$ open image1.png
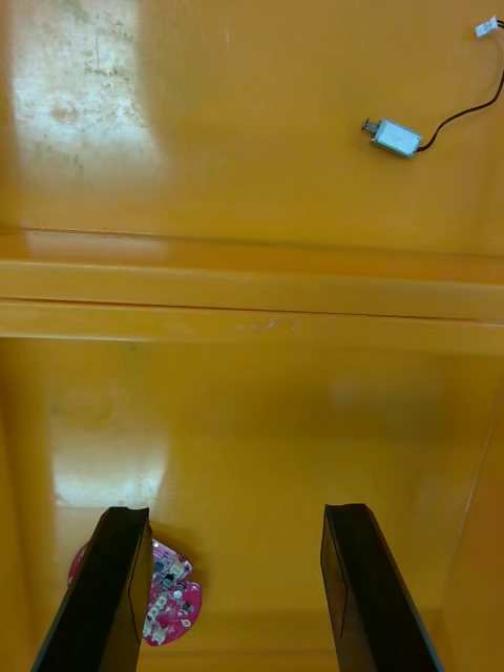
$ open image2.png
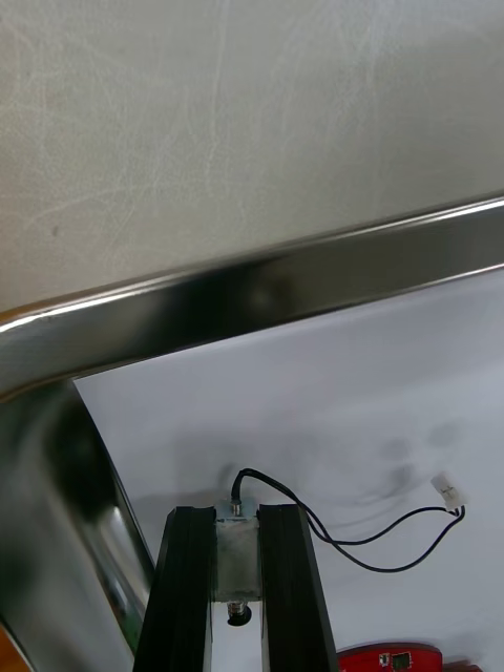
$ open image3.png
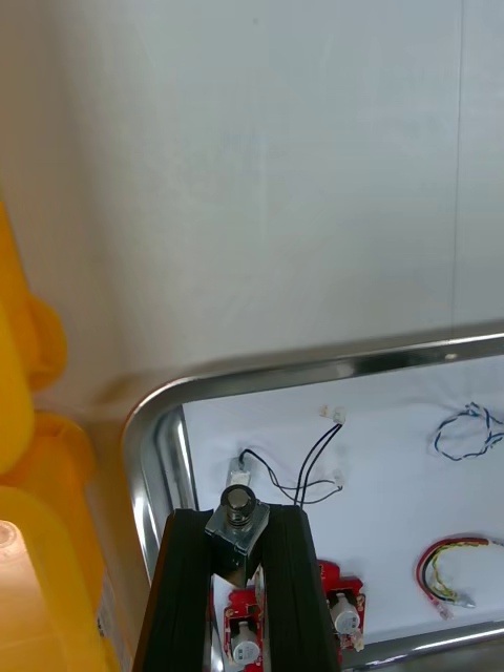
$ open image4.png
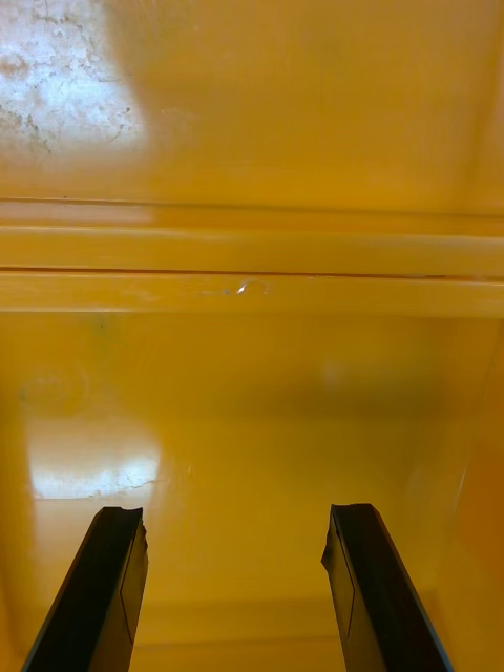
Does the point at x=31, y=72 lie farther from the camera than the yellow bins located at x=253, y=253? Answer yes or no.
yes

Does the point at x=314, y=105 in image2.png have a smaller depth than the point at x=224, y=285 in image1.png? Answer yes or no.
yes

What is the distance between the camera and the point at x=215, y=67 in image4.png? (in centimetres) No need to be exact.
18

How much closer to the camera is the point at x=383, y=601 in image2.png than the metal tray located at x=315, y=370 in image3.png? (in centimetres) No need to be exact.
5

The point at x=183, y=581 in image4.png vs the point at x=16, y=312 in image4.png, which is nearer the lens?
point at x=16, y=312 in image4.png

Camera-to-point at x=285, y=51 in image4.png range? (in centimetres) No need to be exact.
18

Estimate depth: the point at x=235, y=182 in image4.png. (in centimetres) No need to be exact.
20

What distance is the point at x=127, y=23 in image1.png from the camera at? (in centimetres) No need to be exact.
19

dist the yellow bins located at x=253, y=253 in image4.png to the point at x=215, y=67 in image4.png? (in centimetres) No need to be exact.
10

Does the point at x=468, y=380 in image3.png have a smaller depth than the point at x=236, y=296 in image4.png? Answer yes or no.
no

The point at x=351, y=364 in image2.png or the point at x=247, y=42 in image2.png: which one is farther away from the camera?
point at x=351, y=364 in image2.png

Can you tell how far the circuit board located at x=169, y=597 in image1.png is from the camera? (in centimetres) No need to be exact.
27

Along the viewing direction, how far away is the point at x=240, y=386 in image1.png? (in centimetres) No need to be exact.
24

